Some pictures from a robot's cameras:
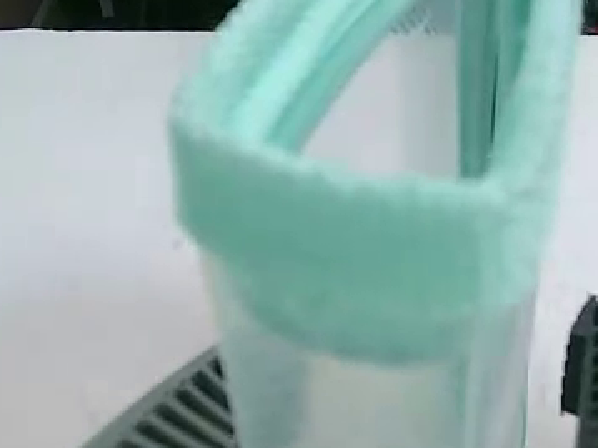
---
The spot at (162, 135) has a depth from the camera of 16.2 inches.
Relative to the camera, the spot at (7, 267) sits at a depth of 13.5 inches.
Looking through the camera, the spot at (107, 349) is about 12.2 inches away.
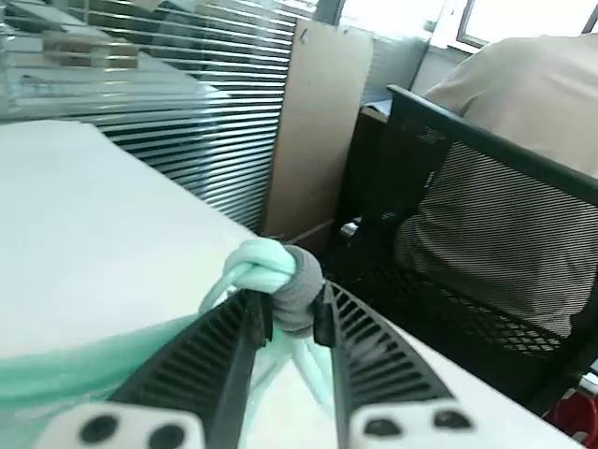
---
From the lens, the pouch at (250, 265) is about 5.3 inches away.
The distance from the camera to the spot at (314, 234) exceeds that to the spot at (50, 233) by 43.9 inches.
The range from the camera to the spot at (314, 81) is 46.6 inches.
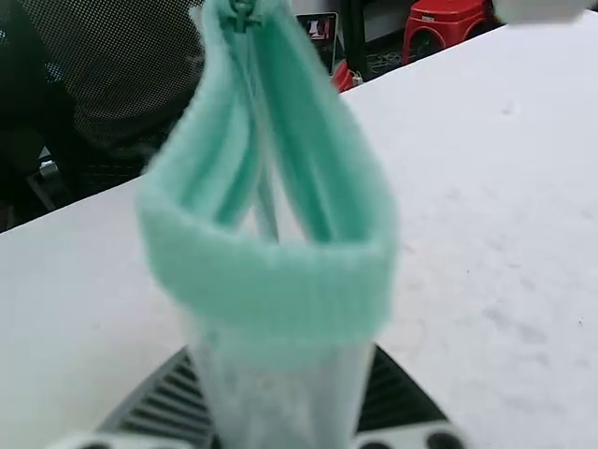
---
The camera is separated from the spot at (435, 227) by 13.4 inches.
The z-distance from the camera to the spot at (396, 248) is 12.6 inches.
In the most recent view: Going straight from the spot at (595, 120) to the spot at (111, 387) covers 18.7 inches.
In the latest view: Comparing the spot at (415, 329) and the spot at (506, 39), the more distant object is the spot at (506, 39).
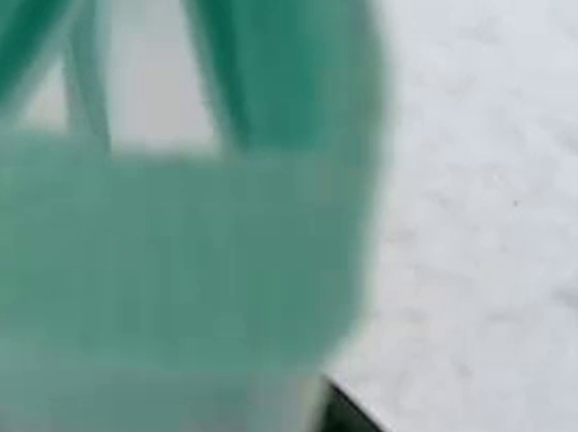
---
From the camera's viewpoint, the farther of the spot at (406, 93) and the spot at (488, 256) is the spot at (406, 93).
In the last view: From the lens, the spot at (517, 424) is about 10.6 inches away.
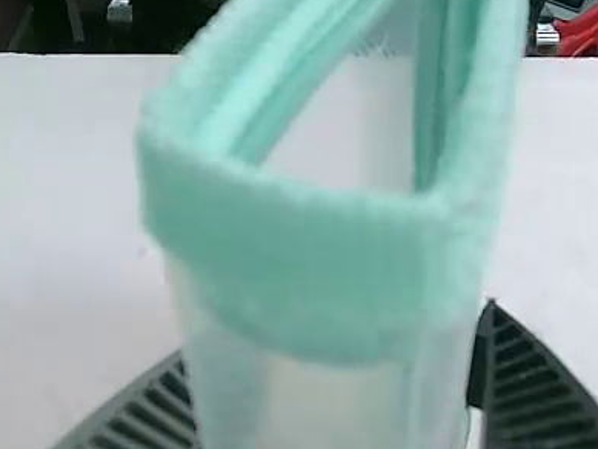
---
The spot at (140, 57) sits 19.0 inches from the camera.
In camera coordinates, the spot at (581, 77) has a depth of 19.7 inches.
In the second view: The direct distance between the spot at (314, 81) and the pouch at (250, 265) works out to 44.4 inches.
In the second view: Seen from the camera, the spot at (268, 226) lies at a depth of 51.4 inches.
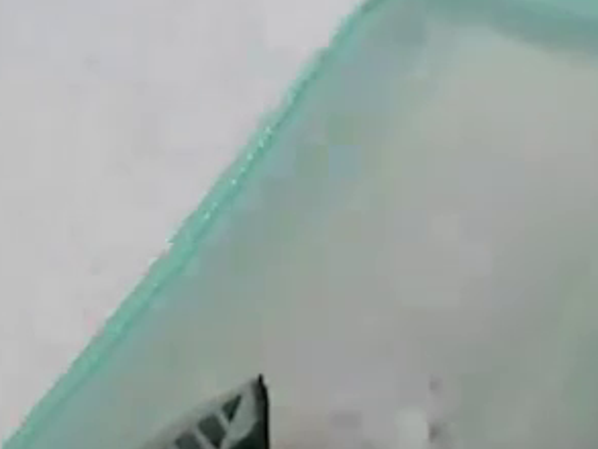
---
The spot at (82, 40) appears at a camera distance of 10.8 inches.
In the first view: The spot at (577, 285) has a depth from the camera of 13.3 inches.
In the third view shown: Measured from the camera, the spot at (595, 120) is 16.0 inches away.
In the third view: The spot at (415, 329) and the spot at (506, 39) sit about 19.3 inches from each other.
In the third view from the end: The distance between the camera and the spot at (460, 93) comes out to 13.8 inches.
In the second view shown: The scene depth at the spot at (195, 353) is 3.9 inches.
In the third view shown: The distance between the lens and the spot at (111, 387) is 11.2 inches.
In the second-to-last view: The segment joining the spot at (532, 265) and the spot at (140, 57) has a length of 11.7 inches.
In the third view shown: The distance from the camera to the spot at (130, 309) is 13.2 inches.
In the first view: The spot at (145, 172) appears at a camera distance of 15.4 inches.
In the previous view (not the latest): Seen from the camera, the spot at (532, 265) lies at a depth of 14.0 inches.
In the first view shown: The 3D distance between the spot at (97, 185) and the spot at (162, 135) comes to 1.9 inches.
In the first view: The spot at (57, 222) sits 14.3 inches from the camera.
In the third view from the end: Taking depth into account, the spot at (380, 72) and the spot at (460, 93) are 1.1 inches apart.
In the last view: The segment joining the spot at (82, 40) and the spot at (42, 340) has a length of 3.5 inches.
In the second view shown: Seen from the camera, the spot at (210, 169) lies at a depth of 42.6 inches.
